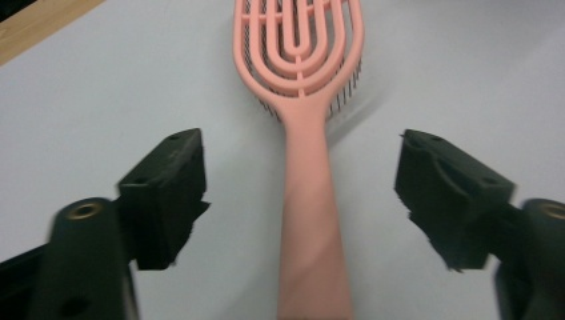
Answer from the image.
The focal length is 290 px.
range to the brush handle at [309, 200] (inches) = 4.5
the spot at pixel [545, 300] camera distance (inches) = 1.9
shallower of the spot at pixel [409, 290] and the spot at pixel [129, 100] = spot at pixel [409, 290]
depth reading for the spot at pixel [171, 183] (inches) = 3.0
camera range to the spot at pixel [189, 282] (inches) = 5.9
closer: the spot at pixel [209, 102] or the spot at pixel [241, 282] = spot at pixel [241, 282]
